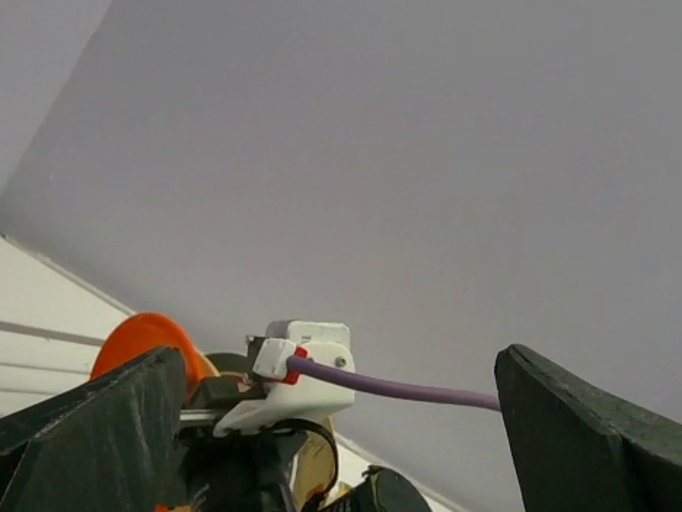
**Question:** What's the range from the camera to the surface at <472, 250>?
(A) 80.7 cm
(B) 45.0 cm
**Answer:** A

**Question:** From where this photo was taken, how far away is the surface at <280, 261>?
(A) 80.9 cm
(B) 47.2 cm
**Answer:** A

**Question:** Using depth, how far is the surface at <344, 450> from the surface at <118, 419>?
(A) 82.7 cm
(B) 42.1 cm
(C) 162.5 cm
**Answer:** A

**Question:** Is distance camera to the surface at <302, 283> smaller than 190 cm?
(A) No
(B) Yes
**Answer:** B

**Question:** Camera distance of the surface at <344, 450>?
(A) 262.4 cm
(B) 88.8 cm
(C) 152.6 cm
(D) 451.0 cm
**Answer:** B

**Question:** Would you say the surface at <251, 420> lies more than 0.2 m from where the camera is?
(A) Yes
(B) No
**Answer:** A

